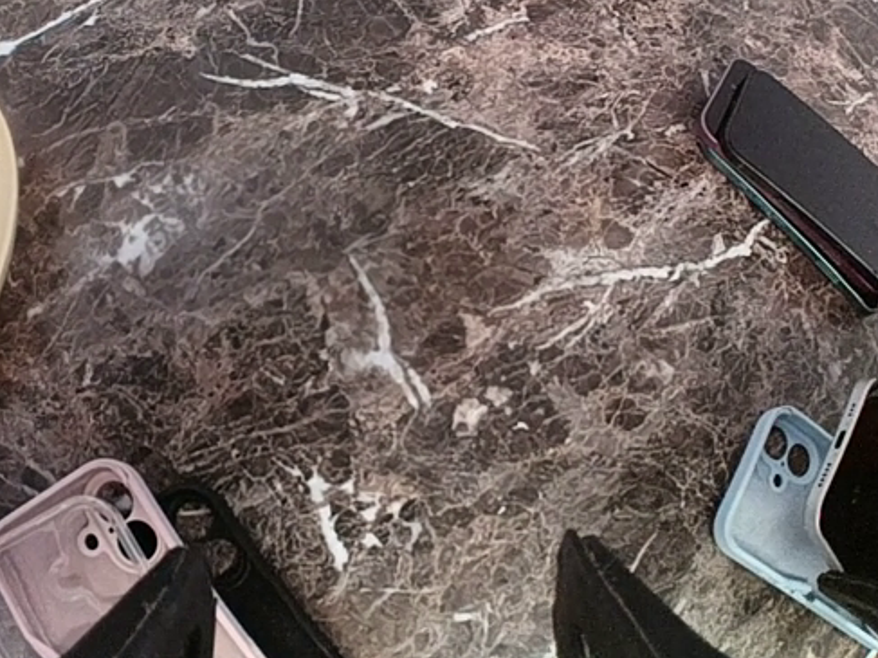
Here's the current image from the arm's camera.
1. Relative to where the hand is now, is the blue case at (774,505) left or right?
That's right.
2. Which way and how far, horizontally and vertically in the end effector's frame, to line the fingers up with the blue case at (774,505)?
It's 18.3 centimetres to the right and 11.4 centimetres down in the gripper's frame.
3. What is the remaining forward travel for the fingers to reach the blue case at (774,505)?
Roughly 9.7 centimetres ahead of the tips.
